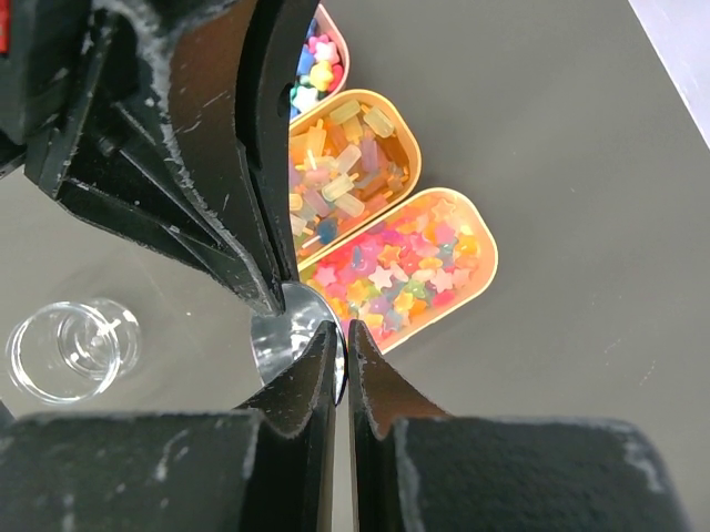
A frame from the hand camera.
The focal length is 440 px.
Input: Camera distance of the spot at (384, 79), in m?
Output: 0.398 m.
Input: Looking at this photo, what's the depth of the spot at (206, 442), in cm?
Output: 3.2 cm.
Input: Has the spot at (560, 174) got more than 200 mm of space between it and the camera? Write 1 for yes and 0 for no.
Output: 1
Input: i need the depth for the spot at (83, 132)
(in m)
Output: 0.084 m.
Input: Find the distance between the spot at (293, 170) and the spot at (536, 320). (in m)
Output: 0.273 m.
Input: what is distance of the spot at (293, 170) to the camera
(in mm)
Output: 385 mm.
